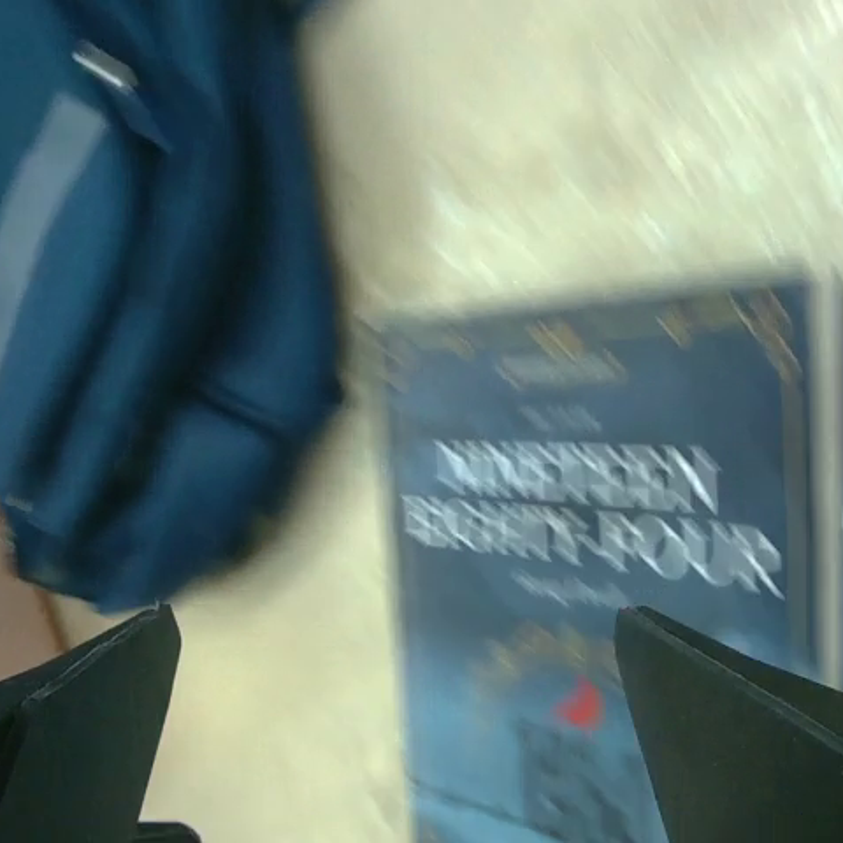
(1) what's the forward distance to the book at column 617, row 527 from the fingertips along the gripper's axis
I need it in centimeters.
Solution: 5.6
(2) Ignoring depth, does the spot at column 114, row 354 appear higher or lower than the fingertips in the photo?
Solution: higher
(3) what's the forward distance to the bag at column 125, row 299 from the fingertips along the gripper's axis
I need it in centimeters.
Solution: 16.9
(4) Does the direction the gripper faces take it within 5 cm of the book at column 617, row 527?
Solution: no
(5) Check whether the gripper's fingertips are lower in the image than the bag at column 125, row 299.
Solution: yes
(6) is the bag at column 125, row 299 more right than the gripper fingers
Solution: no
